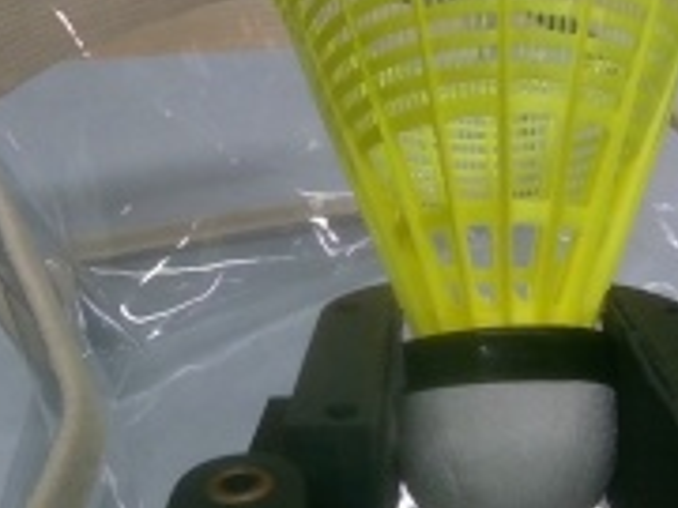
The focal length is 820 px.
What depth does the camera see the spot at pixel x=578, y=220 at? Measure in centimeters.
9.4 cm
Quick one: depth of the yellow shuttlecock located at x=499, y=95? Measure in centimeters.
9.2 cm
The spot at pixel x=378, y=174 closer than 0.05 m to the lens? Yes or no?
no
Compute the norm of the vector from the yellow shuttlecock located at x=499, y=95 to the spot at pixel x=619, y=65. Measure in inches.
0.6 in
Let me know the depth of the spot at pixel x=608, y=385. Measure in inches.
3.6 in
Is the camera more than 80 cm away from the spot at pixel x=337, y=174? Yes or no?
no
